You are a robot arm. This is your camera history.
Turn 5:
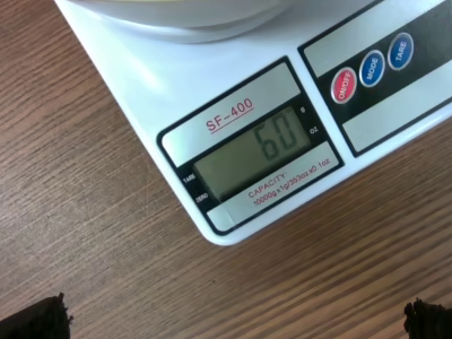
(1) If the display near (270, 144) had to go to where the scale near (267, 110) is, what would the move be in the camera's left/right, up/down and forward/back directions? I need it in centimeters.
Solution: 0.2 centimeters to the left, 1.5 centimeters up and 0.3 centimeters back
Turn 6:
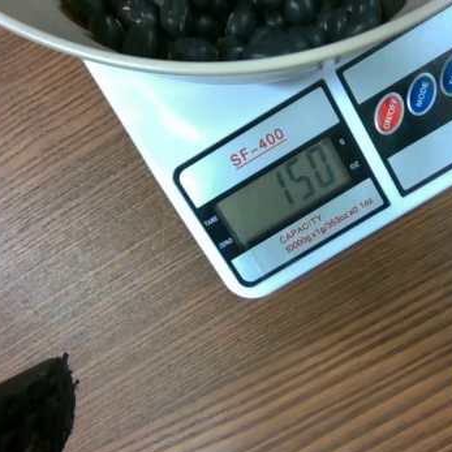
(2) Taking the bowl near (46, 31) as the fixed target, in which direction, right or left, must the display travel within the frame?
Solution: left
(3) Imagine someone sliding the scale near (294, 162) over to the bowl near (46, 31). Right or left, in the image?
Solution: left
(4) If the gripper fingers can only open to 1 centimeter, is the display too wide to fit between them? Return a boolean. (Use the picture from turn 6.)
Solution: true
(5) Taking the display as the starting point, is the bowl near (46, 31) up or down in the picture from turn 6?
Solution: up
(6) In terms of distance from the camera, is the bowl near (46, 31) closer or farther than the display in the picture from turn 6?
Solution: closer
